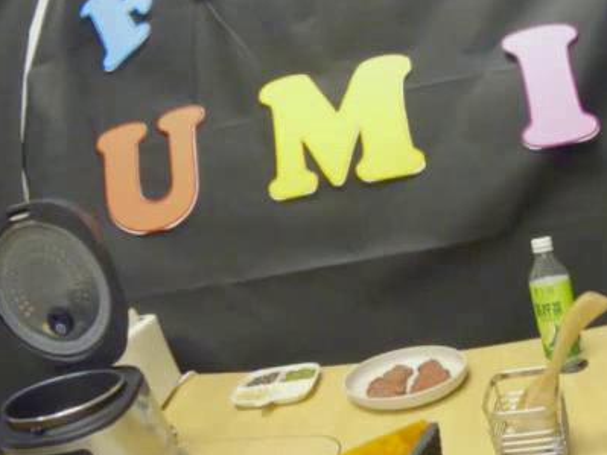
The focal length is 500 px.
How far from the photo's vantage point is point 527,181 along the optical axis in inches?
35.96

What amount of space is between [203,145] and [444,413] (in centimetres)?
87.8

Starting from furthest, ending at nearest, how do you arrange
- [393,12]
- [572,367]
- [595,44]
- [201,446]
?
[393,12], [595,44], [201,446], [572,367]

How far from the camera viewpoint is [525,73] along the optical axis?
92.0cm

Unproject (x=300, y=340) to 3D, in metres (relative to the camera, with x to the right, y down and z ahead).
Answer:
(-0.020, 0.281, 1.097)

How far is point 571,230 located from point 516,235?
11.6cm

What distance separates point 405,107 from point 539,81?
0.986ft

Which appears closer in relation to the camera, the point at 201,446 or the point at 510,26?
the point at 201,446

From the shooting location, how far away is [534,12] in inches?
36.15

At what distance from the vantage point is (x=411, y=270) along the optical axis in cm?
101.9

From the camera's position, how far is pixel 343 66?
108.9 cm

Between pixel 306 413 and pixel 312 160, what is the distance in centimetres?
61.9

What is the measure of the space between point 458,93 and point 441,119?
75 millimetres

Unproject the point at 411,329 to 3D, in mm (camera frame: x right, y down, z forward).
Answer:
(226, 250, 1024)

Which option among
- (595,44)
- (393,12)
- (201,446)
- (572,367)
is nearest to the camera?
(572,367)

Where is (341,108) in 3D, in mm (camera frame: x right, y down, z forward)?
(72, -299, 1090)

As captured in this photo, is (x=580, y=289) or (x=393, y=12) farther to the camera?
(x=393, y=12)

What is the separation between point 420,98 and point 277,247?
0.487m

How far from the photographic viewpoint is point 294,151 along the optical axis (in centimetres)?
112.0

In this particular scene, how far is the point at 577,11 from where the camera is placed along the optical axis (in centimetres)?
86.5

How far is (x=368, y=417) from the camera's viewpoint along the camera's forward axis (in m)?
0.673

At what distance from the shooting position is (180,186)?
3.921 ft

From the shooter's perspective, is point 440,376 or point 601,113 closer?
point 440,376
